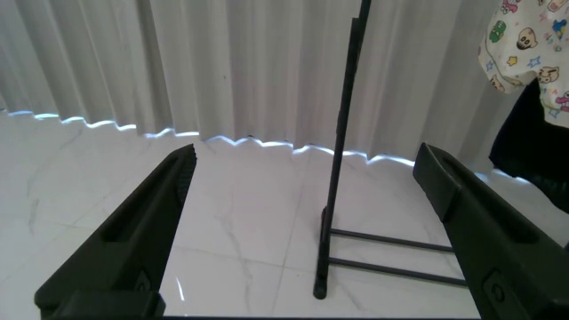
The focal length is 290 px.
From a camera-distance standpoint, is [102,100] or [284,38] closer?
[284,38]

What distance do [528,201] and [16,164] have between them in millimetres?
2293

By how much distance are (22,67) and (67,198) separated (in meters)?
0.898

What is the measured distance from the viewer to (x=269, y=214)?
3.745 feet

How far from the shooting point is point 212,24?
1286 mm

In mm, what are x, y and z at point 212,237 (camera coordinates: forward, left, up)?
(1023, 249, -273)

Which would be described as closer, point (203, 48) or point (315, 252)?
point (315, 252)

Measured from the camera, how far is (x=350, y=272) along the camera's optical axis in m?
0.938

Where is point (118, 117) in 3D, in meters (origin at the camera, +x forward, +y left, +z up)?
(1.568, 0.893, 0.236)

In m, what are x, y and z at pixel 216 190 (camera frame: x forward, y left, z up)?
(1.235, 0.280, -0.127)

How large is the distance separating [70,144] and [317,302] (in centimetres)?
139.1

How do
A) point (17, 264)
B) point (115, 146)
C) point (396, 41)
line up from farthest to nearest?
point (115, 146) > point (396, 41) > point (17, 264)

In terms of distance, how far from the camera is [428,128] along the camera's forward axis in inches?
53.49

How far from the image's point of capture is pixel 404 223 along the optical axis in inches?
45.11

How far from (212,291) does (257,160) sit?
0.703m

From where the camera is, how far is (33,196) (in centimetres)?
112.2

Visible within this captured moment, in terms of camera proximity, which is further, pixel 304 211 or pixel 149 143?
pixel 149 143

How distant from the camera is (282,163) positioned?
1427 mm

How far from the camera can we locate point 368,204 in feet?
4.044

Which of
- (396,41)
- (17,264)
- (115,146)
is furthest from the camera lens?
(115,146)

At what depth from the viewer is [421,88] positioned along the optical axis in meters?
1.264

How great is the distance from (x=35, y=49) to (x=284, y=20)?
1.238 meters

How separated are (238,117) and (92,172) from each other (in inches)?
28.16
